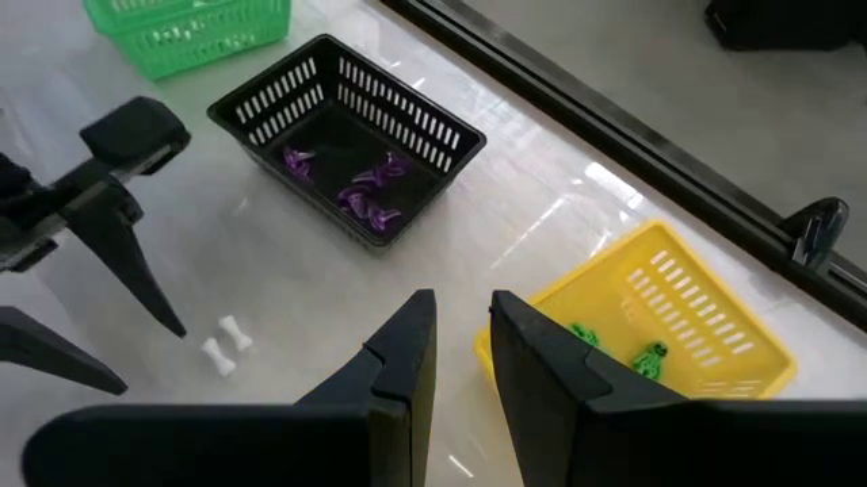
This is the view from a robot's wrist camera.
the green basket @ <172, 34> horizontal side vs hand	Left
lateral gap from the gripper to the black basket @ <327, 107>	Left by 3.8 in
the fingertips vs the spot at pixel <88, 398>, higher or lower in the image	Higher
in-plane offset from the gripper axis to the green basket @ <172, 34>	Left by 8.3 in; up by 3.4 in
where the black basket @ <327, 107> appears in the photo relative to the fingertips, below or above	Above
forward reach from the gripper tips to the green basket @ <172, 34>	10.7 in
